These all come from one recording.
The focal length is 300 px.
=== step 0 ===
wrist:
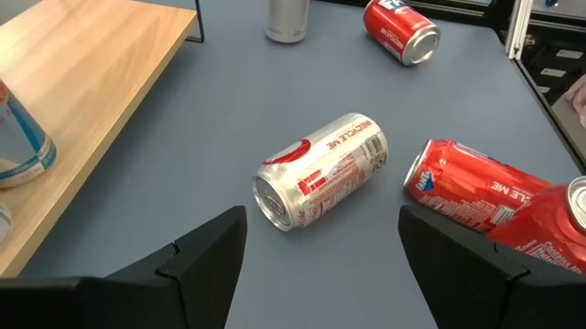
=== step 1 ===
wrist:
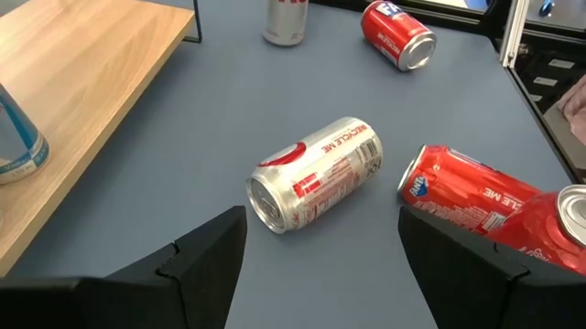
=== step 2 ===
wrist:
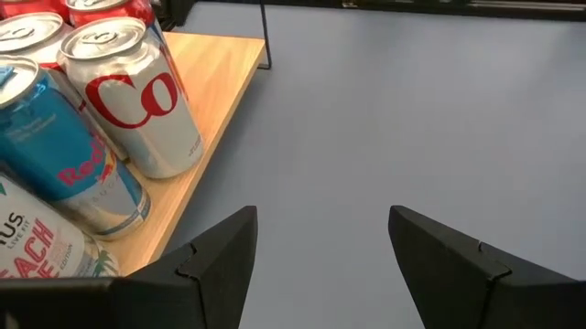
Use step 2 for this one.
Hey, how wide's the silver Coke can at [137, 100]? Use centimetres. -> approximately 6.3 cm
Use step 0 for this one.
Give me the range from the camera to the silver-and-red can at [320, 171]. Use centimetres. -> approximately 23.2 cm
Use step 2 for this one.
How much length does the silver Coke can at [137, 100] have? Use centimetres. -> approximately 12.9 cm
